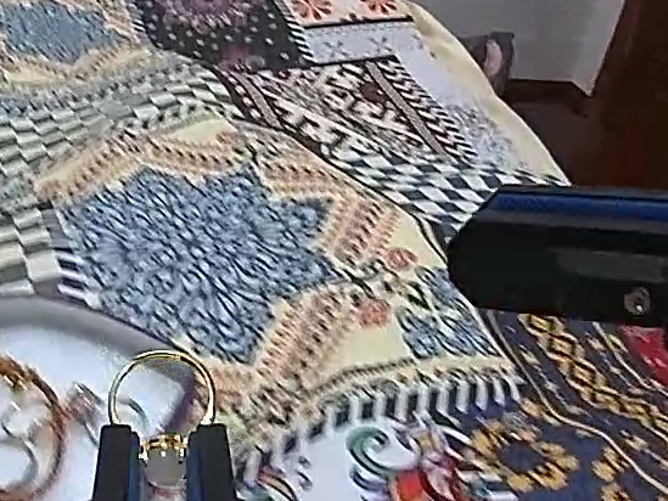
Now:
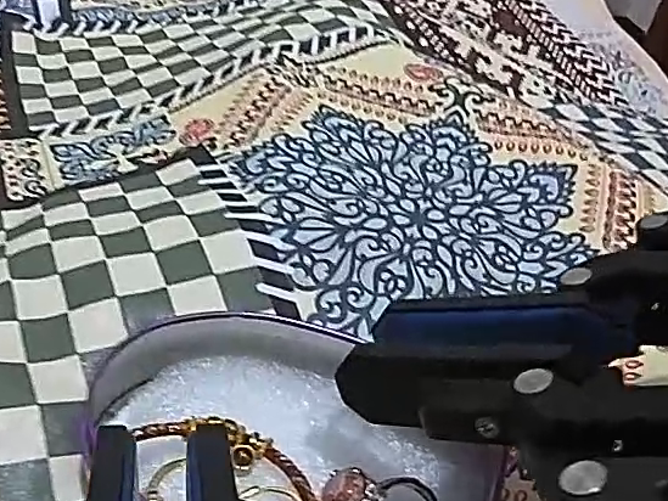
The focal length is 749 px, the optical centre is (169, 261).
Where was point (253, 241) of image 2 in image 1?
[61, 259]
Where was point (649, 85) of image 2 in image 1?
[500, 138]
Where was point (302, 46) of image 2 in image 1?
[142, 123]
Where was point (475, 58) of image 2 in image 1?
[303, 124]
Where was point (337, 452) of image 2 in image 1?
[81, 382]
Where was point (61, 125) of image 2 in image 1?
out of view
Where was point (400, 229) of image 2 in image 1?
[175, 250]
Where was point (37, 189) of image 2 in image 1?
out of view
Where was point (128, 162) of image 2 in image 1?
out of view
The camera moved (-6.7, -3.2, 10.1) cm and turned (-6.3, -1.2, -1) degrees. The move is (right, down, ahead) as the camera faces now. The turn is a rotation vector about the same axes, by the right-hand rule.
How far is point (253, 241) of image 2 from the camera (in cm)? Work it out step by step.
Same point in image 1: (61, 259)
Lens distortion: small
Corrected for the turn = (61, 259) rotated by (6.3, 1.2, 1) degrees = (77, 175)
Shift in x = 77 - 253 = -176 px
Pixels from centre = 77 - 169 = -92 px
Depth = (focal length × move right - pixels from centre × move ahead) / shift = (749 × (-6.7) - (-92) × 10.1) / (-176) = (-5018.3 - (-929.2)) / (-176) = -4089.1 / (-176) = 23.2 cm
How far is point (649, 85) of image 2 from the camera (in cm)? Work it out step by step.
Same point in image 1: (500, 138)
Lens distortion: too large to triangulate
Depth by eye ≈ 48.3 cm
